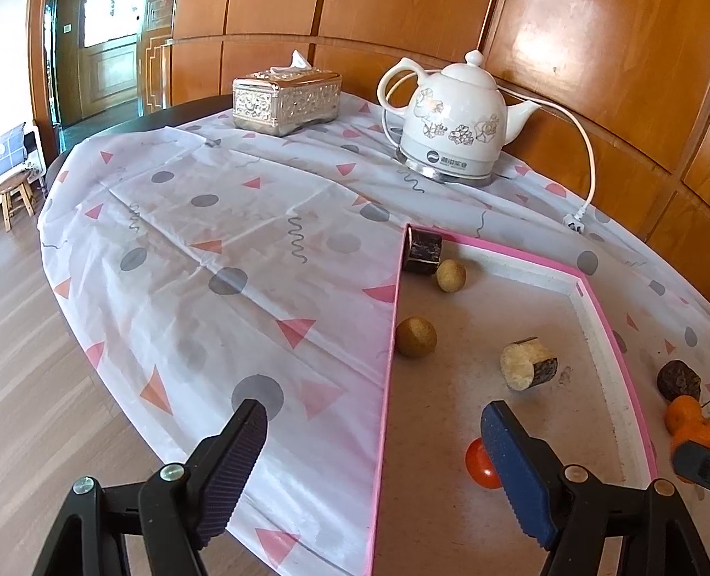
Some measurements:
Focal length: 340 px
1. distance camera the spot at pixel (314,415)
0.175m
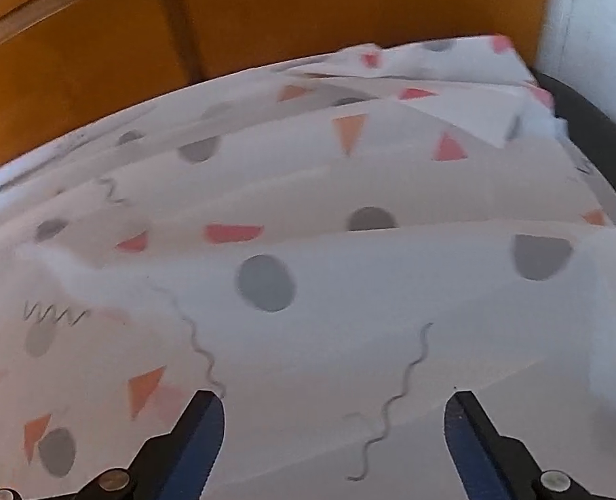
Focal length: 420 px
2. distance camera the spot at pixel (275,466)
0.175m
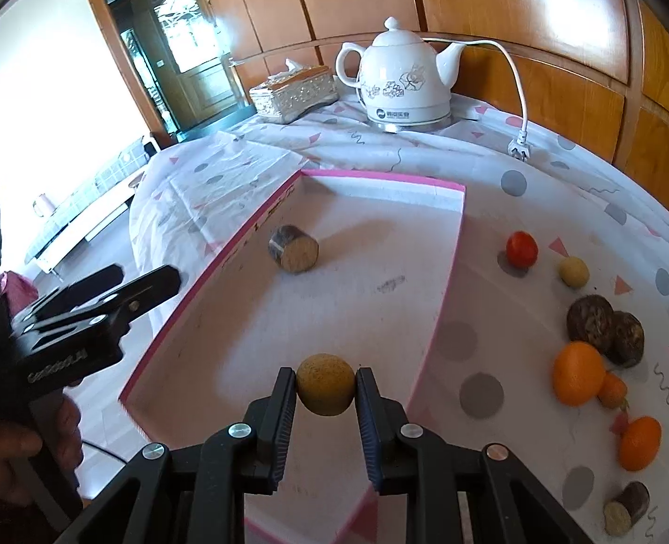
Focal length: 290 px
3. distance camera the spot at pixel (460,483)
0.057m
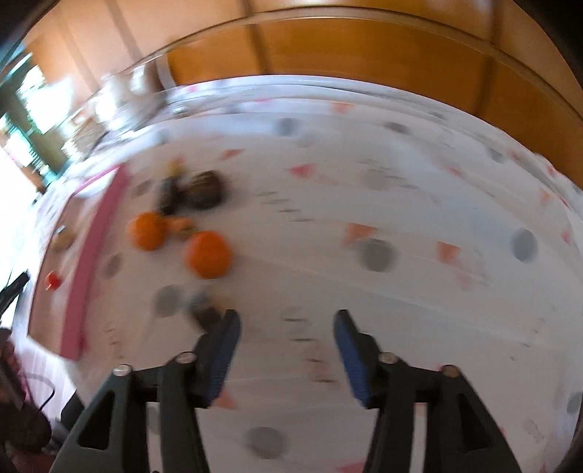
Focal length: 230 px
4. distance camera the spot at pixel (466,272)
0.152m
